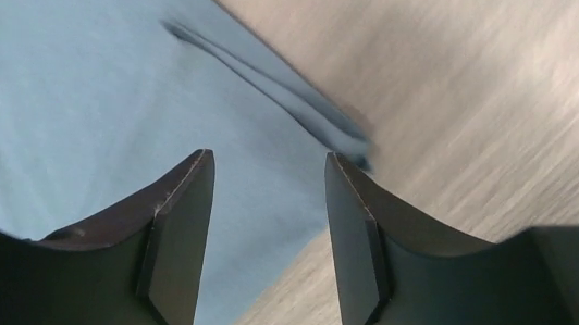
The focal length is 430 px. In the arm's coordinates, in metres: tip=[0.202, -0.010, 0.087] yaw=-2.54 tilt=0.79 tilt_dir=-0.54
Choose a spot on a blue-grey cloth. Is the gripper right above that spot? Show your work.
Blue-grey cloth: at (83, 67)
Spot straight below the gripper: (327, 123)
Gap right in the image ≈ -0.159 m
Gap up in the image ≈ 0.024 m
Image right, in the arm's axes = (cos(yaw), sin(yaw)) = (cos(-2.54), sin(-2.54)) = (-0.824, -0.566)
Image up, in the arm's axes = (-sin(yaw), cos(yaw)) = (0.566, -0.824)
Move = gap right · image right + gap up · image up = -0.159 · (-0.824, -0.566) + 0.024 · (0.566, -0.824) = (0.145, 0.070) m
New position = tip + move = (0.202, -0.010) + (0.145, 0.070) = (0.347, 0.060) m
Length of the move = √(0.145² + 0.070²) = 0.161 m
Lined up (within 0.02 m)? 0.161 ≥ 0.02, so no
